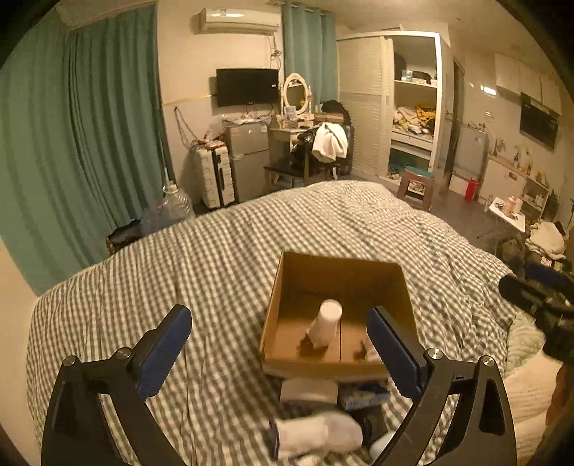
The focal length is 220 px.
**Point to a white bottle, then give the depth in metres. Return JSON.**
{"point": [325, 323], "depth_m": 0.30}

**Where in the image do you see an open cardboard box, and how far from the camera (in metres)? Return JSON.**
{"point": [391, 287], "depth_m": 0.37}

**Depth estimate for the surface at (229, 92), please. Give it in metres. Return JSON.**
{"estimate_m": 1.85}

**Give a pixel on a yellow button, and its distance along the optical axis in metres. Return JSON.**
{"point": null, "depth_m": null}

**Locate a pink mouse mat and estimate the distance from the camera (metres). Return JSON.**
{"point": null, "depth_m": null}

